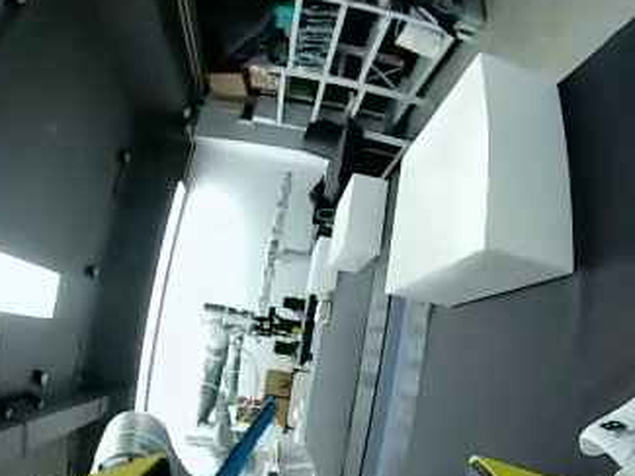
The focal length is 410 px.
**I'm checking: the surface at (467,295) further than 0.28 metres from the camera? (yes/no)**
yes

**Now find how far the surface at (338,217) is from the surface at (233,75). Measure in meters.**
3.44

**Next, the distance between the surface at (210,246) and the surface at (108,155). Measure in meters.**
1.68

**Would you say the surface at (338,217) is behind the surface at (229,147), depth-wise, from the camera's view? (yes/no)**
no

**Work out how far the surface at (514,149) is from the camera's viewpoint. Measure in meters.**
0.47

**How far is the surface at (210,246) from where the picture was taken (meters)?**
4.74

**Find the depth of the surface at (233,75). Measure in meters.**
4.47

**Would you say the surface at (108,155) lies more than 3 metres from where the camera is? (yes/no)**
yes

